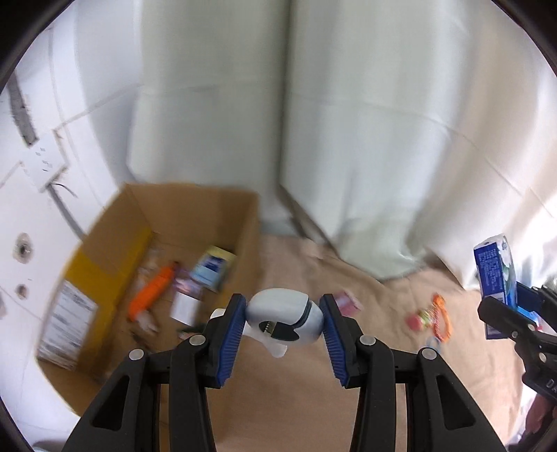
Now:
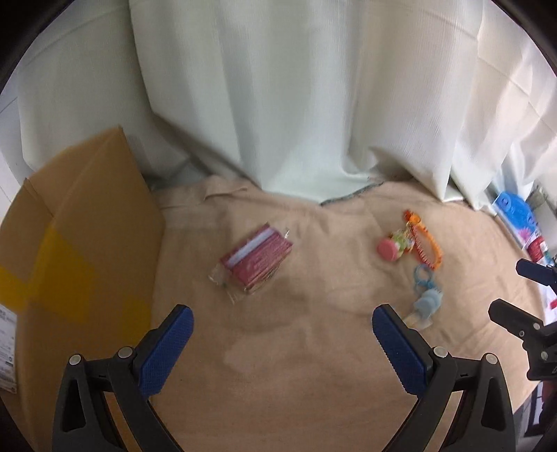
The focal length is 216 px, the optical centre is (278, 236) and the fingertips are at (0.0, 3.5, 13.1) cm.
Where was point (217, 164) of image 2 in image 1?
[313, 232]
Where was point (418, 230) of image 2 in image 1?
[439, 309]
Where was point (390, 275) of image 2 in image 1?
[412, 340]
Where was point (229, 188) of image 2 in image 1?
[320, 254]
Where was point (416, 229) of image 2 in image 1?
[438, 308]
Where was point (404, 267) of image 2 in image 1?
[423, 336]
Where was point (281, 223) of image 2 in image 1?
[350, 288]
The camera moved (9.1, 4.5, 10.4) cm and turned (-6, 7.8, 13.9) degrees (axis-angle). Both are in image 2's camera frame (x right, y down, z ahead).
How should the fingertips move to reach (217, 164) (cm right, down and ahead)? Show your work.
In image 1: (313, 232)
Lens distortion: too large to triangulate
Estimated depth ≈ 27.8 cm
Right of the camera ≈ -8.5 cm
Down from the camera ≈ -10.0 cm
From the fingertips = (right, down, depth) − fingertips = (-8.5, -10.0, 27.8) − (0.0, 3.5, 13.1) = (-8.5, -13.5, 14.7) cm
Between the fingers? no
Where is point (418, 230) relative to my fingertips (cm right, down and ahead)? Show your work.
In image 1: (439, 309)
Lens distortion: too large to triangulate
Estimated depth ≈ 27.3 cm
Right of the camera ≈ 20.8 cm
Down from the camera ≈ -1.0 cm
From the fingertips = (right, down, depth) − fingertips = (20.8, -1.0, 27.3) − (0.0, 3.5, 13.1) = (20.8, -4.5, 14.2) cm
Between the fingers? no
